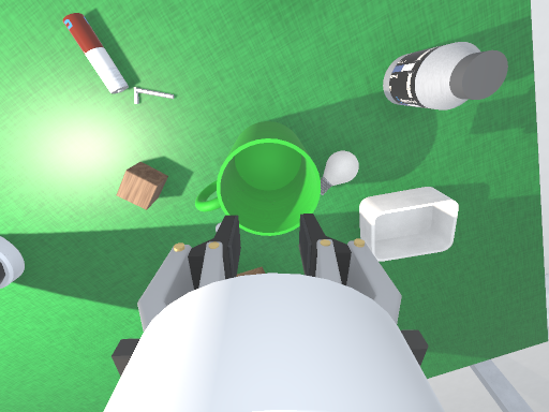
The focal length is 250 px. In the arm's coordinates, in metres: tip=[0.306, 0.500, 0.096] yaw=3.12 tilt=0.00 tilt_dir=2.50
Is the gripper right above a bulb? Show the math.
Bulb: pixel (339, 170)
Spot straight below the gripper: (267, 159)
Gap right in the image: about 0.077 m
Gap up in the image: about -0.006 m
Image right, in the arm's axes = (cos(yaw), sin(yaw)) = (cos(3.12), sin(3.12)) = (-1.000, 0.022)
Image up, in the arm's axes = (-sin(yaw), cos(yaw)) = (-0.022, -1.000)
Move = gap right * image right + gap up * image up = 0.077 * (-1.000, 0.022) + (-0.006) * (-0.022, -1.000) = (-0.077, 0.008) m
Target = tip + move = (0.306, 0.500) + (-0.077, 0.008) = (0.229, 0.508) m
Distance to move = sqrt((-0.077)^2 + 0.008^2) = 0.077 m
Lined up (within 0.02 m)? 0.077 >= 0.02, so no
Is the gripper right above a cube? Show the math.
Cube: pixel (142, 185)
Spot straight below the gripper: (267, 159)
Gap right in the image: about -0.138 m
Gap up in the image: about -0.018 m
Image right, in the arm's axes = (cos(yaw), sin(yaw)) = (cos(3.12), sin(3.12)) = (-1.000, 0.022)
Image up, in the arm's axes = (-sin(yaw), cos(yaw)) = (-0.022, -1.000)
Move = gap right * image right + gap up * image up = -0.138 * (-1.000, 0.022) + (-0.018) * (-0.022, -1.000) = (0.138, 0.015) m
Target = tip + move = (0.306, 0.500) + (0.138, 0.015) = (0.444, 0.515) m
Distance to move = sqrt(0.138^2 + 0.015^2) = 0.139 m
Lined up (within 0.02 m)? 0.139 >= 0.02, so no
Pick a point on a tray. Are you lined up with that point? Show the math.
Tray: pixel (407, 224)
Spot straight below the gripper: (267, 159)
Gap right in the image: about 0.189 m
Gap up in the image: about -0.096 m
Image right, in the arm's axes = (cos(yaw), sin(yaw)) = (cos(3.12), sin(3.12)) = (-1.000, 0.022)
Image up, in the arm's axes = (-sin(yaw), cos(yaw)) = (-0.022, -1.000)
Move = gap right * image right + gap up * image up = 0.189 * (-1.000, 0.022) + (-0.096) * (-0.022, -1.000) = (-0.187, 0.100) m
Target = tip + move = (0.306, 0.500) + (-0.187, 0.100) = (0.119, 0.600) m
Distance to move = sqrt((-0.187)^2 + 0.100^2) = 0.212 m
Lined up (within 0.02 m)? 0.212 >= 0.02, so no
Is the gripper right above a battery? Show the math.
Battery: pixel (95, 52)
Spot straight below the gripper: (267, 159)
Gap right in the image: about -0.157 m
Gap up in the image: about 0.108 m
Image right, in the arm's axes = (cos(yaw), sin(yaw)) = (cos(3.12), sin(3.12)) = (-1.000, 0.022)
Image up, in the arm's axes = (-sin(yaw), cos(yaw)) = (-0.022, -1.000)
Move = gap right * image right + gap up * image up = -0.157 * (-1.000, 0.022) + 0.108 * (-0.022, -1.000) = (0.155, -0.111) m
Target = tip + move = (0.306, 0.500) + (0.155, -0.111) = (0.461, 0.389) m
Distance to move = sqrt(0.155^2 + (-0.111)^2) = 0.191 m
Lined up (within 0.02 m)? 0.191 >= 0.02, so no
